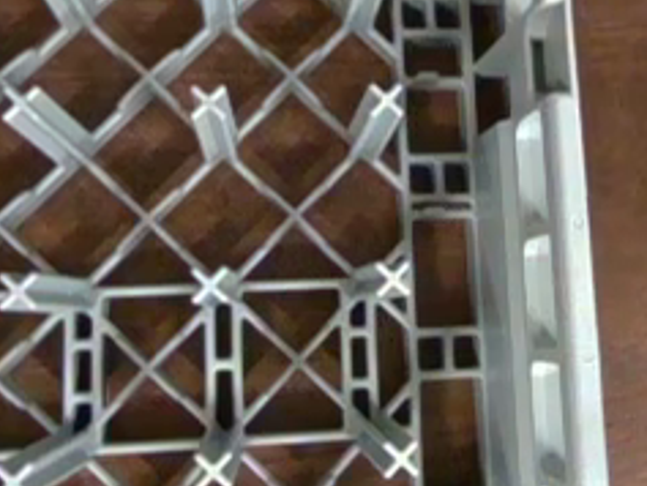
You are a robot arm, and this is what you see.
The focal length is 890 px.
What's the camera's distance to the point at column 25, row 397?
About 336 mm
How far into the scene is the point at column 118, row 173, counting from the camera?
About 350 mm
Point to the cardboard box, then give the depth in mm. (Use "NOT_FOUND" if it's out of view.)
NOT_FOUND
